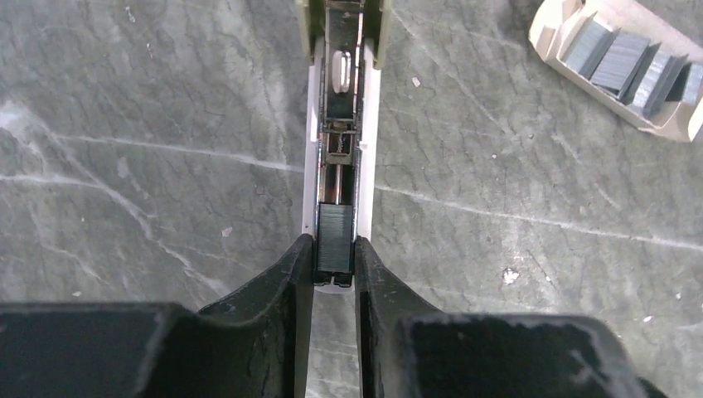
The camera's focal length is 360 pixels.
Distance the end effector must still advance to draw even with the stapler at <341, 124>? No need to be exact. 23 mm
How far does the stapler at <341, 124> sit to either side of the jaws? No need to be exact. right 3 mm
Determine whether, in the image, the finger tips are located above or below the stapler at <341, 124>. below
